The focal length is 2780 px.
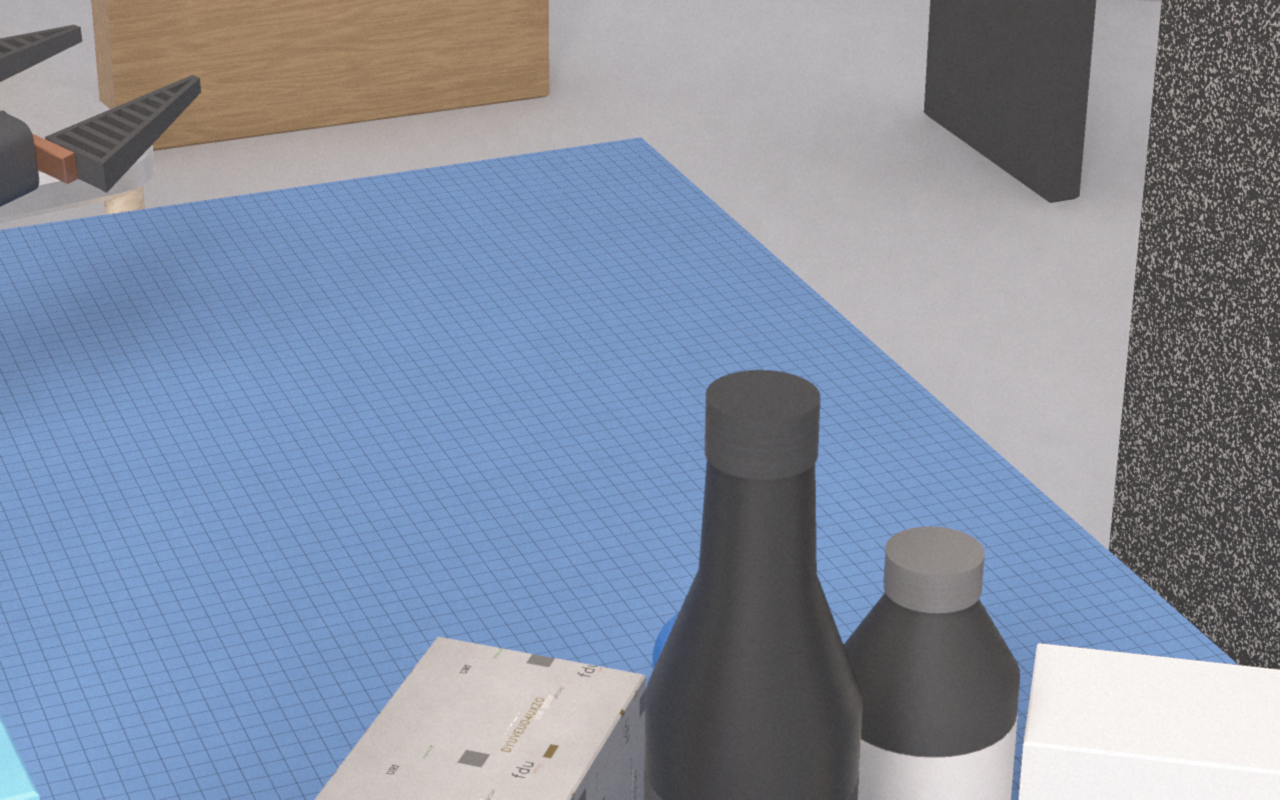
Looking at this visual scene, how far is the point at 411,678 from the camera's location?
0.902 meters

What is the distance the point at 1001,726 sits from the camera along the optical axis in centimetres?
84.6

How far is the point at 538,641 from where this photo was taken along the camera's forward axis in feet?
3.454

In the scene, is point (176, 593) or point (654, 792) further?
point (176, 593)

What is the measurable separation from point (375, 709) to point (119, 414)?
268 mm

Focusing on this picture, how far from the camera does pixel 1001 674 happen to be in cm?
84.4

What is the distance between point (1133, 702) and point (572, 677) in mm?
181

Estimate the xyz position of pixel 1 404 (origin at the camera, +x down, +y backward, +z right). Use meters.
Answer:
(0.002, -1.226, -0.282)

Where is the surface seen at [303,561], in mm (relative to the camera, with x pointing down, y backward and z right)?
(64, -1105, -134)

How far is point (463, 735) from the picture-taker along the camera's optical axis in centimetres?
87.3

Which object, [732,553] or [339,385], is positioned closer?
[732,553]

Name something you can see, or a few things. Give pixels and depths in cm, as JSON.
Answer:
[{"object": "bottle", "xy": [934, 677], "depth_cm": 83.4}]

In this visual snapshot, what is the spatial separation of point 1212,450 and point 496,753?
0.891 m

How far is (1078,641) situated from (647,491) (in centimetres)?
20.1

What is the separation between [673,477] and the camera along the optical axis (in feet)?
3.841

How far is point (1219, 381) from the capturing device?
1.643 m

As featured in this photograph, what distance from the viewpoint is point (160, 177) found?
3101mm

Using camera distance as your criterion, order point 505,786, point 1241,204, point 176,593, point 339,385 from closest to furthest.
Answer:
point 505,786 → point 176,593 → point 339,385 → point 1241,204
